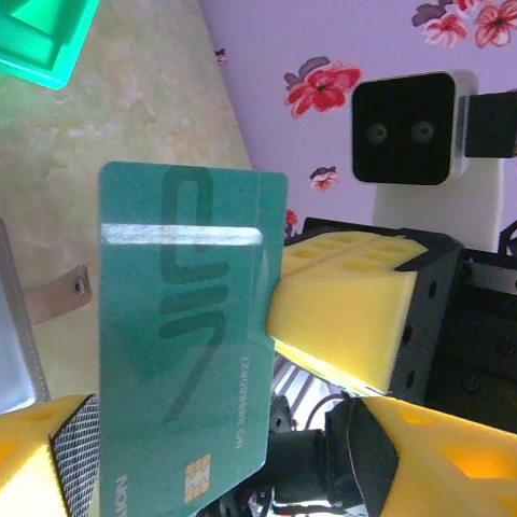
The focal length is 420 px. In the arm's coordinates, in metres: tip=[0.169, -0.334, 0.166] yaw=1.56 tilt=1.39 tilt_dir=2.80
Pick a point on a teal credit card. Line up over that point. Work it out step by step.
Teal credit card: at (192, 236)
Where the gripper would land: (200, 395)
Error right in the picture ≈ -0.026 m
Error up in the picture ≈ 0.023 m
Picture right, in the arm's axes = (cos(yaw), sin(yaw)) = (cos(1.56), sin(1.56)) = (0.011, 1.000)
Picture up, in the arm's axes = (-sin(yaw), cos(yaw)) = (-1.000, 0.011)
Move = error right × picture right + error up × picture up = -0.026 × (0.011, 1.000) + 0.023 × (-1.000, 0.011) = (-0.023, -0.026) m
Goal = tip + move = (0.169, -0.334) + (-0.023, -0.026) = (0.146, -0.360) m
Length of the move = √((-0.023)² + (-0.026)²) = 0.035 m
Lined up to begin with (within 0.02 m)? 0.035 ≥ 0.02, so no
